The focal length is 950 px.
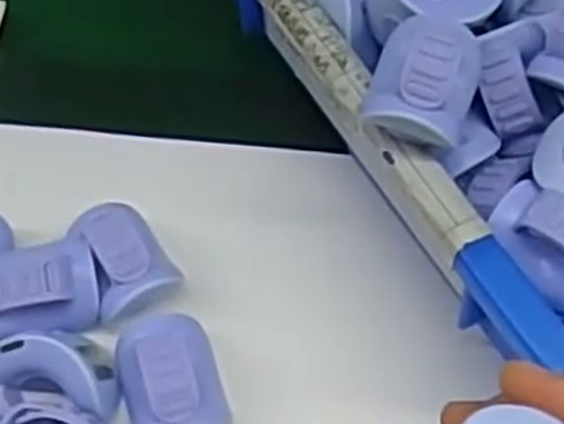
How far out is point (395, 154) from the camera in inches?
10.99

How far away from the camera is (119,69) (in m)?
1.683

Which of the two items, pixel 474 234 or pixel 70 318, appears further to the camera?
pixel 70 318

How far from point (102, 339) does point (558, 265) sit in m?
0.146

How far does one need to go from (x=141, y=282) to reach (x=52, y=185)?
0.583 meters

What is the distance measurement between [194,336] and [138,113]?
1432 mm

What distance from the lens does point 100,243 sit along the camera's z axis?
1.005 feet

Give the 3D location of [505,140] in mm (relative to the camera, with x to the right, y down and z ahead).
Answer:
(71, -23, 302)

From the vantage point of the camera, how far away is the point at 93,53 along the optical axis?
5.452ft

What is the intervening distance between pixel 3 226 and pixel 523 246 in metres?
0.171

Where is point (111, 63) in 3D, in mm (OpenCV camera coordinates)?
(-299, -260, 1676)

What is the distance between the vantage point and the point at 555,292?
0.272 metres

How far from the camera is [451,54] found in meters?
0.260

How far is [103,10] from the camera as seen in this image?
5.456ft

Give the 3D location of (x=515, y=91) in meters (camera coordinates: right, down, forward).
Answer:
(0.072, -0.037, 0.291)

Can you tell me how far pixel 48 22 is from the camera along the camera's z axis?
1.633 meters

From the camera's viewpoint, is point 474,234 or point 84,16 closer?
point 474,234

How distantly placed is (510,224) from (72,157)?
25.85 inches

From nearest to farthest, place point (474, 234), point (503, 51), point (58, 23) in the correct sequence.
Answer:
point (474, 234) → point (503, 51) → point (58, 23)

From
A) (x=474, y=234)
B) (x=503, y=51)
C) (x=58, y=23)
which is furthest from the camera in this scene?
(x=58, y=23)

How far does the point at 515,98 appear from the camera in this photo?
0.957ft

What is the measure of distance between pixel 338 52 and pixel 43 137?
1.973 ft

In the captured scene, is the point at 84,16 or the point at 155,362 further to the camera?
the point at 84,16
